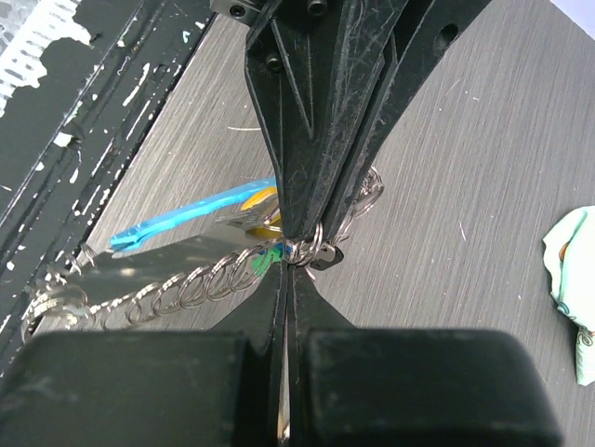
Prompt: Less than 20 cm from the camera: is that where the spot at pixel <448, 182> is?
A. No
B. Yes
Response: A

Prompt: Compute the norm of the vector from the spot at pixel <318, 313> to the spot at pixel <472, 115>.
A. 192 cm
B. 122 cm
C. 77 cm
D. 49 cm
Response: D

Prompt: Is the spot at pixel <340, 124> nearer to the camera than the spot at pixel <289, 189>, or the other way round?
A. the spot at pixel <289, 189>
B. the spot at pixel <340, 124>
Response: B

Prompt: Tell me the distance between the camera and the spot at pixel <472, 115>.
A. 101 cm
B. 211 cm
C. 24 cm
D. 49 cm
Response: D

Prompt: Is it the spot at pixel <552, 21> or the spot at pixel <244, 31> that's closer to the camera?
A. the spot at pixel <552, 21>
B. the spot at pixel <244, 31>
Response: B

Prompt: From this vantage point, how far off is the spot at pixel <318, 313>?
A. 6 cm
B. 9 cm
C. 4 cm
Response: B

